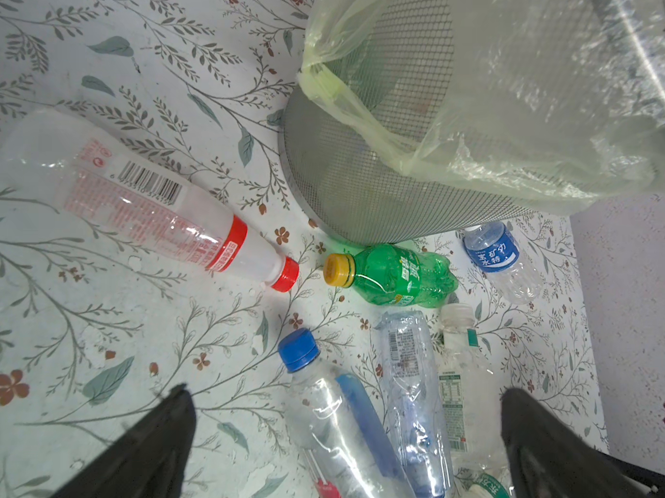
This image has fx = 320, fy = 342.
Is the fingertip distance to the blue-capped bottle at [491, 245] shorter than 80 cm? Write 1 for yes and 0 for no. 1
Gripper needs to go left or right to reach the green bottle at [397, 276]? right
Looking at this frame, how far are the fingertips from the blue cap at [297, 346] (centimeters)? approximately 17.8 cm
The yellow cap at [339, 264]: left or right of the hand? left
How far must you still advance to be level with the yellow cap at [339, 264] (centimeters)? approximately 19.5 cm
How far is it, along the gripper's heading, from the fingertips to the green bottle at [397, 276] (centimeters)? approximately 20.6 cm
